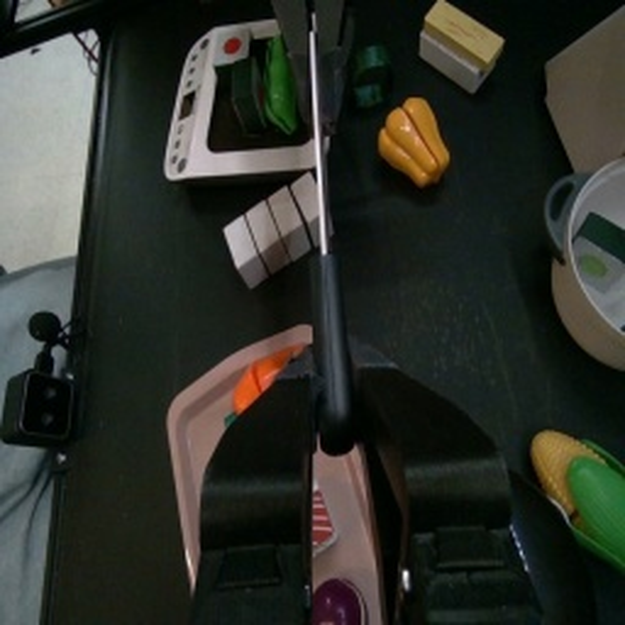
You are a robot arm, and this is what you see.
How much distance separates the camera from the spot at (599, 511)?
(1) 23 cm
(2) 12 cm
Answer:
(1) 23 cm
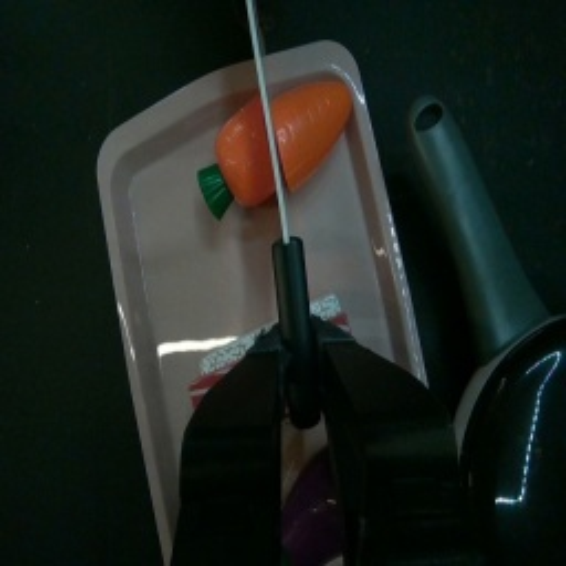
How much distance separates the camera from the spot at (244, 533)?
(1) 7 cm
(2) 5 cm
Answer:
(1) 7 cm
